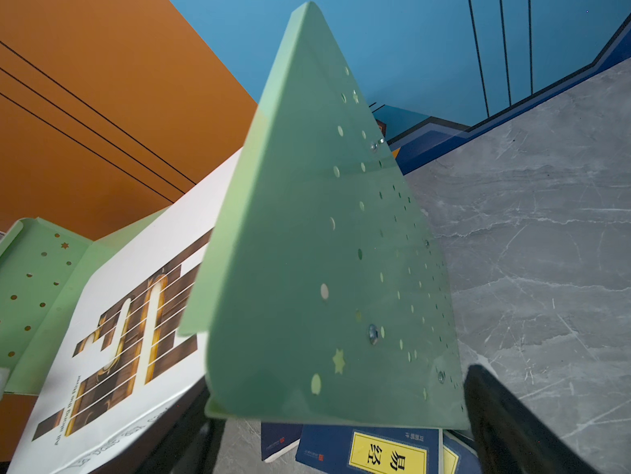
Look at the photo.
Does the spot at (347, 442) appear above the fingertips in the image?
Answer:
no
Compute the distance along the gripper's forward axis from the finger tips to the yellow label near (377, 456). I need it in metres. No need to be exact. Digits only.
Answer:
0.10
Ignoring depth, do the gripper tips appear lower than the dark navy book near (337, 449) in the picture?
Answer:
no
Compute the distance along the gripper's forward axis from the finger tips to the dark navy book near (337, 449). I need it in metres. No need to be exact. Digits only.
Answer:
0.12
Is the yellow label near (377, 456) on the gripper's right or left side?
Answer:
right
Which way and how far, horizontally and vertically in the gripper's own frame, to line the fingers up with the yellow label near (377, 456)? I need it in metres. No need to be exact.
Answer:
0.04 to the right, 0.27 down
